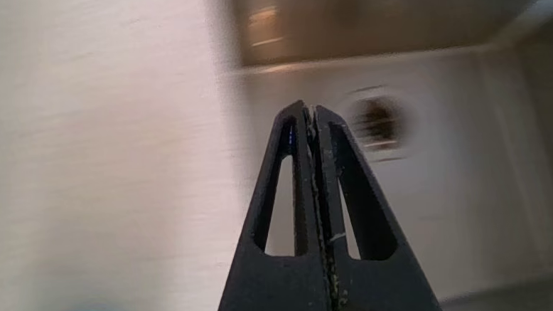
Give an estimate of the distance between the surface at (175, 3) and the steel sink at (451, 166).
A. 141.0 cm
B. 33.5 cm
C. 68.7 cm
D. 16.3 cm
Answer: B. 33.5 cm
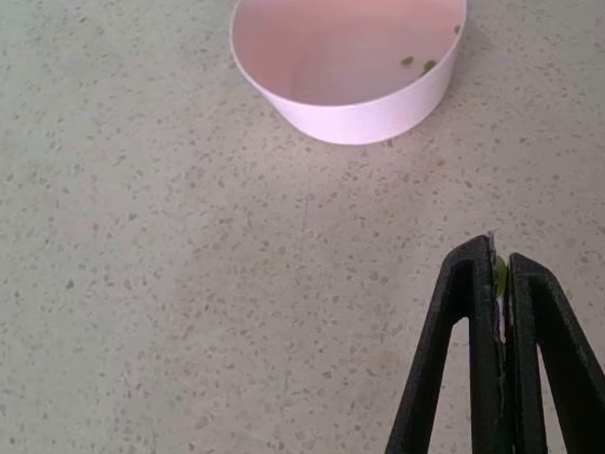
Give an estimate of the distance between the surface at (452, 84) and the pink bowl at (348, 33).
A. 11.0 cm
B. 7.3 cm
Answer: B. 7.3 cm
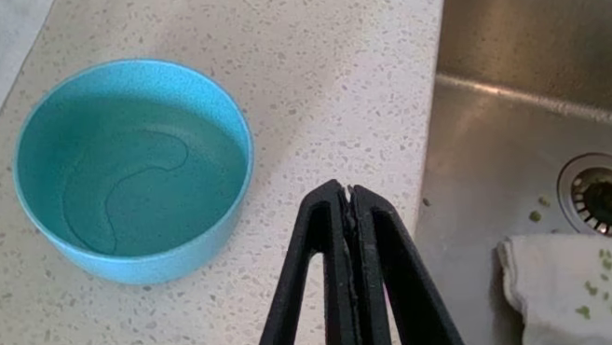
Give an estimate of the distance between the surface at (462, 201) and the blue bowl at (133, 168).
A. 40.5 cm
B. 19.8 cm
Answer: A. 40.5 cm
